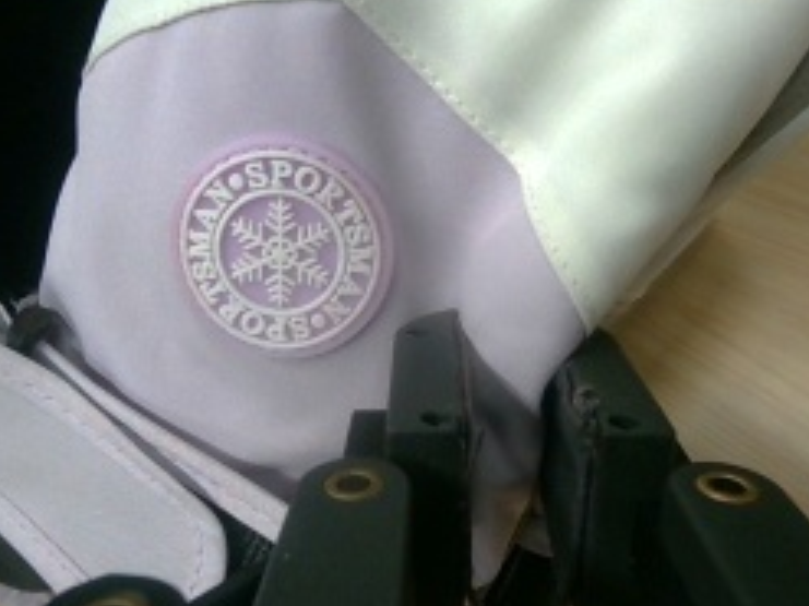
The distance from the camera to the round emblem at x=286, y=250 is 3.8 in.
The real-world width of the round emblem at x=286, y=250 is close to 1.1 in.
